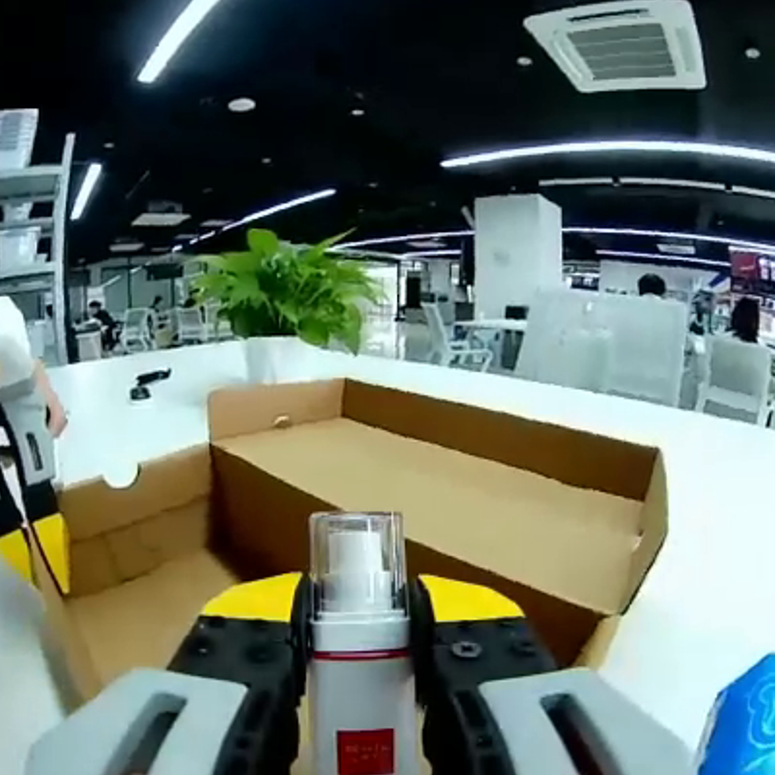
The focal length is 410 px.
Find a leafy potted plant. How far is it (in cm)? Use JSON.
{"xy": [278, 291], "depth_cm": 71.4}
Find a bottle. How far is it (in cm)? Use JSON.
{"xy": [363, 702], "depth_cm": 8.1}
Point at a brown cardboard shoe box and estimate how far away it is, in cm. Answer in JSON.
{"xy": [539, 512], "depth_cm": 21.2}
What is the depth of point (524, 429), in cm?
28.8
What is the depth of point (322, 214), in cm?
501.6
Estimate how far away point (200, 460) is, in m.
0.288
